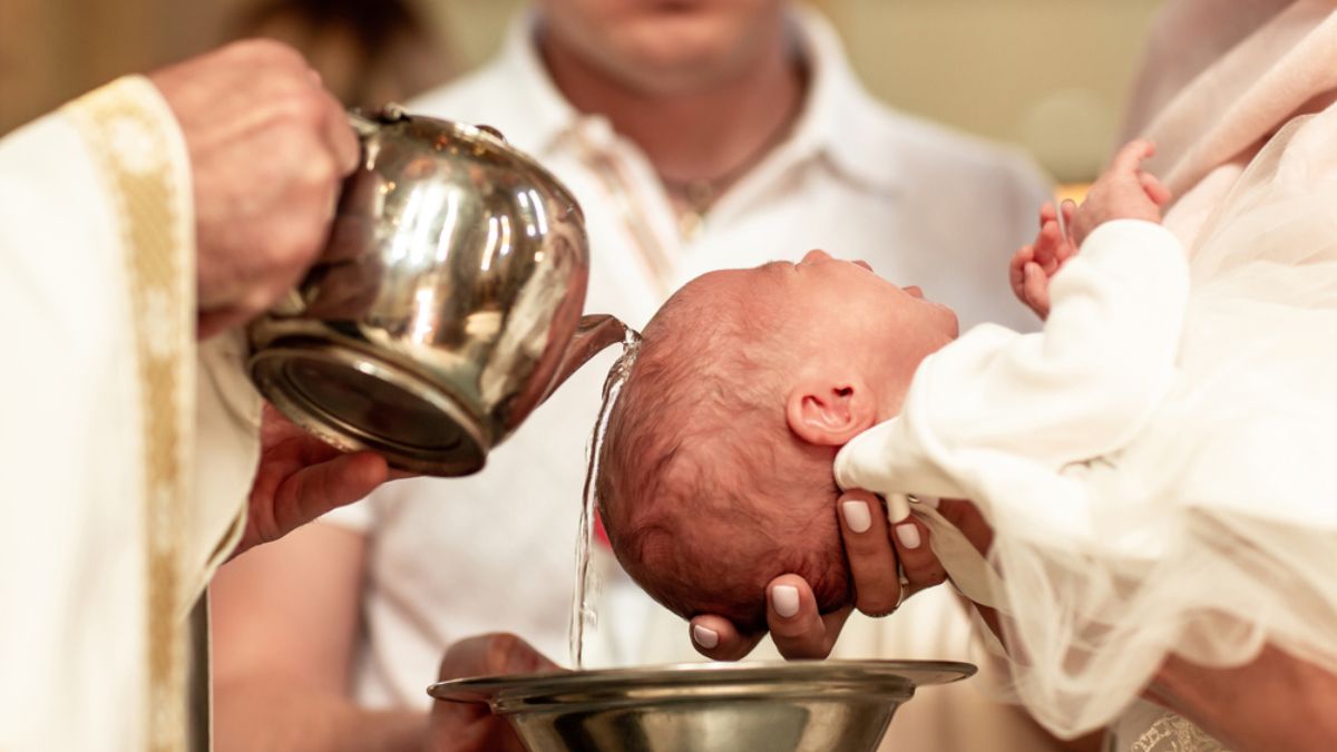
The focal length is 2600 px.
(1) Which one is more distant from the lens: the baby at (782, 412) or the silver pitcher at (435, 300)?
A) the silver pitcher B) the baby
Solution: B
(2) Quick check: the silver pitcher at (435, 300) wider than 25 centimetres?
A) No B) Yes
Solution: A
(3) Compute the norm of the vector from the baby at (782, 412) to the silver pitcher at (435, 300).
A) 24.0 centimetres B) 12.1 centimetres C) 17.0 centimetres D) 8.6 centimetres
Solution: C
